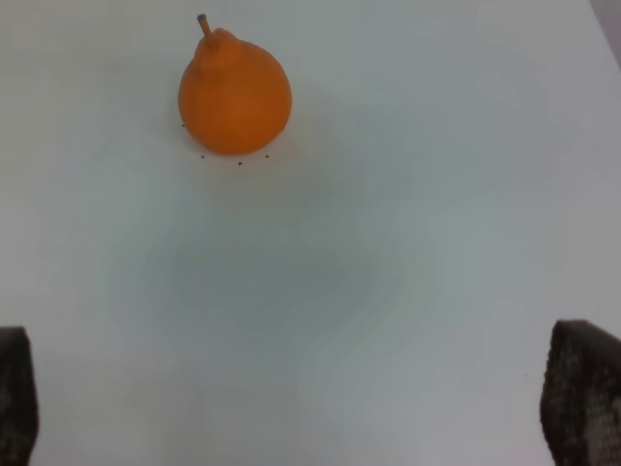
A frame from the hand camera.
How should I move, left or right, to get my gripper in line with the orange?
For the orange, it's left.

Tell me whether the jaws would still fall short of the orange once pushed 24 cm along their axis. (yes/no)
Yes.

